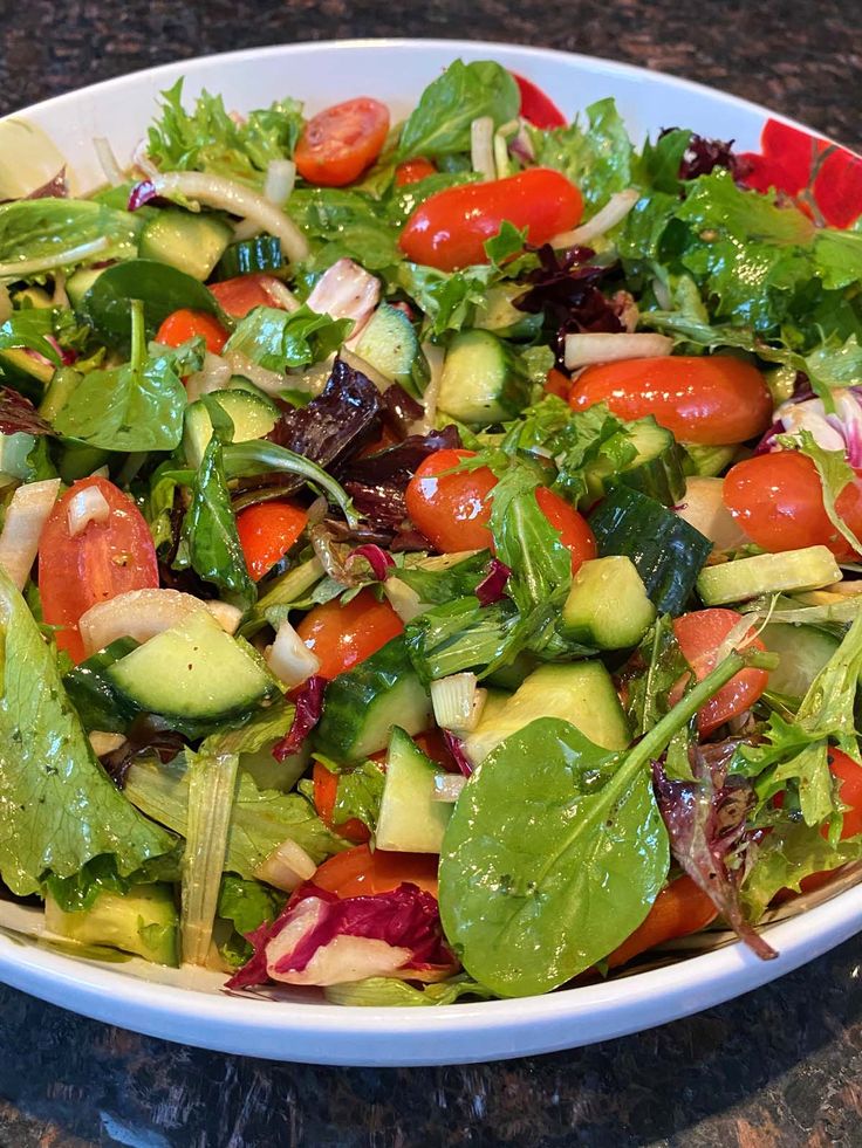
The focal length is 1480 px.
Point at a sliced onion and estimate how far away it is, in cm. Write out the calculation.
Pixel: (235, 205)
Edge pixels: (154, 176), (307, 241)
Size in the image = √((307 - 154)² + (241 - 176)²) = 166 px
Physical size ≈ 3.7 cm
Depth = focal length × physical size / size in the image = 1480 × 3.7 / 166 = 33.0 cm
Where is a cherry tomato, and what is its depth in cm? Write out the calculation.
Pixel: (682, 394)
Edge pixels: (574, 383), (771, 406)
Size in the image = √((771 - 574)² + (406 - 383)²) = 198 px
Physical size ≈ 4.0 cm
Depth = focal length × physical size / size in the image = 1480 × 4.0 / 198 = 29.9 cm
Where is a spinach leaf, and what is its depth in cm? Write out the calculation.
Pixel: (458, 108)
Edge pixels: (398, 151), (510, 73)
Size in the image = √((510 - 398)² + (151 - 73)²) = 136 px
Physical size ≈ 3.3 cm
Depth = focal length × physical size / size in the image = 1480 × 3.3 / 136 = 35.9 cm
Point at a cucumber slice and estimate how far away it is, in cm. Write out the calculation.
Pixel: (192, 673)
Edge pixels: (107, 669), (271, 678)
Size in the image = √((271 - 107)² + (678 - 669)²) = 164 px
Physical size ≈ 2.8 cm
Depth = focal length × physical size / size in the image = 1480 × 2.8 / 164 = 25.3 cm
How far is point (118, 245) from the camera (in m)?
0.329
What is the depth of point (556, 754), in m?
0.238
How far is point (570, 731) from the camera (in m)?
0.238
